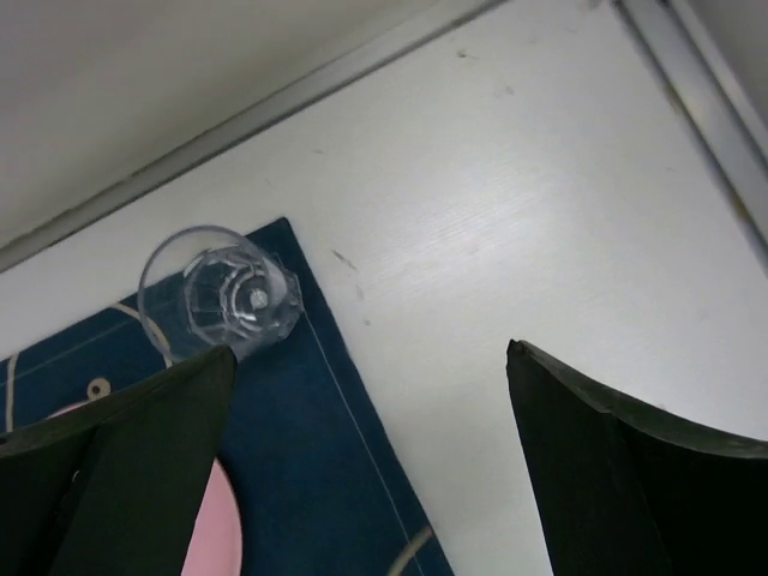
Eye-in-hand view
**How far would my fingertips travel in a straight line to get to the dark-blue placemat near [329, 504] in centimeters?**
24.1

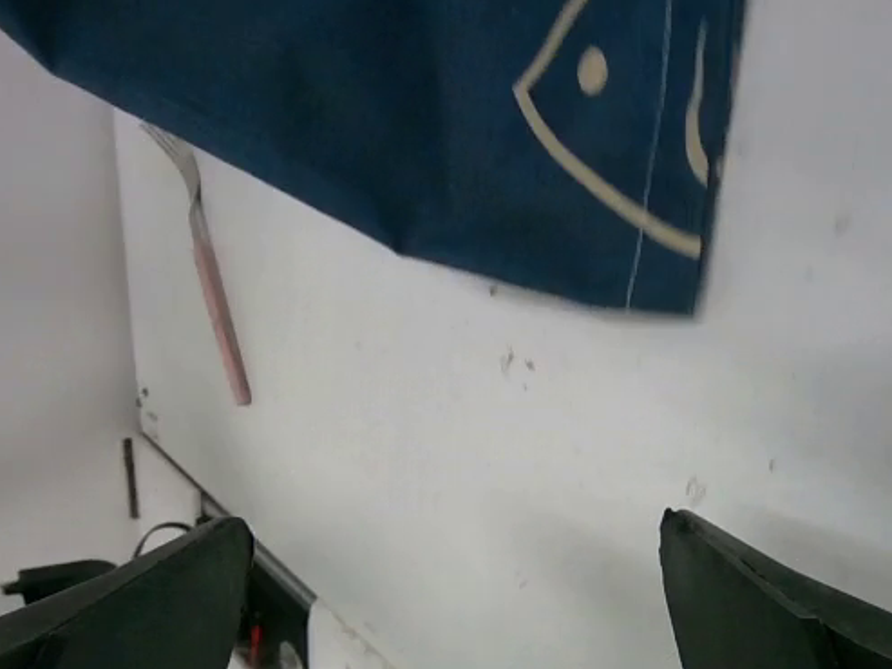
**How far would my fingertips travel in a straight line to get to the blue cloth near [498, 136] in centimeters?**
14.8

